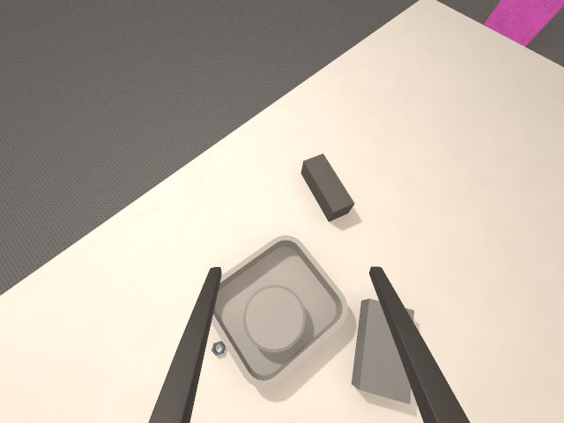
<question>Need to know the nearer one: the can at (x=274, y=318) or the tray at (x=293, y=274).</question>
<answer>The can is closer to the camera.</answer>
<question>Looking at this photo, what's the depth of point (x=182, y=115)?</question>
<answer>It's 1.488 m away.</answer>
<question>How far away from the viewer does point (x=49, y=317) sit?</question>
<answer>About 0.372 m from the camera.</answer>
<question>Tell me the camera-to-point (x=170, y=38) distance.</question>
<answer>Somewhere near 1.751 m.</answer>
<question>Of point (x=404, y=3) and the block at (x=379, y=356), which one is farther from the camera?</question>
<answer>The farther one is point (x=404, y=3).</answer>
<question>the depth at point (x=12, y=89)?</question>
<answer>Point (x=12, y=89) sits about 1.516 m away.</answer>
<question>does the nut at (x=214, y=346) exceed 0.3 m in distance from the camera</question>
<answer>Yes.</answer>
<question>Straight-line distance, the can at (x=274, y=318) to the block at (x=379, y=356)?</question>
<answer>0.144 m or so.</answer>
